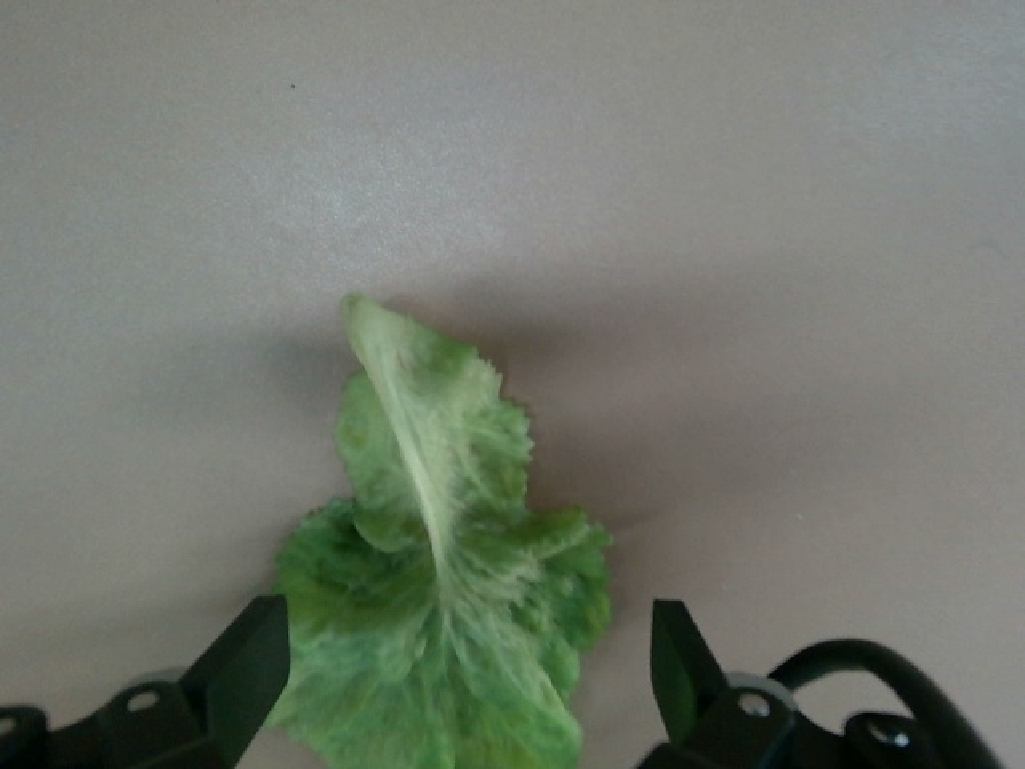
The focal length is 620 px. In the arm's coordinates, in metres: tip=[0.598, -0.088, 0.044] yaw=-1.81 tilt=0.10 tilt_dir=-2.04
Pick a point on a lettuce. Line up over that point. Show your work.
Lettuce: pixel (446, 604)
Spot straight below the gripper: (471, 560)
Error right in the picture: about -0.009 m
Error up in the picture: about -0.015 m
Picture right, in the arm's axes = (cos(yaw), sin(yaw)) = (cos(-1.81), sin(-1.81)) = (-0.237, -0.972)
Picture up, in the arm's axes = (-sin(yaw), cos(yaw)) = (0.972, -0.237)
Move = error right * picture right + error up * picture up = -0.009 * (-0.237, -0.972) + (-0.015) * (0.972, -0.237) = (-0.012, 0.012) m
New position = tip + move = (0.598, -0.088) + (-0.012, 0.012) = (0.586, -0.076) m
Length of the move = sqrt((-0.012)^2 + 0.012^2) = 0.017 m
Lined up already (within 0.02 m)? 0.017 < 0.02, so yes
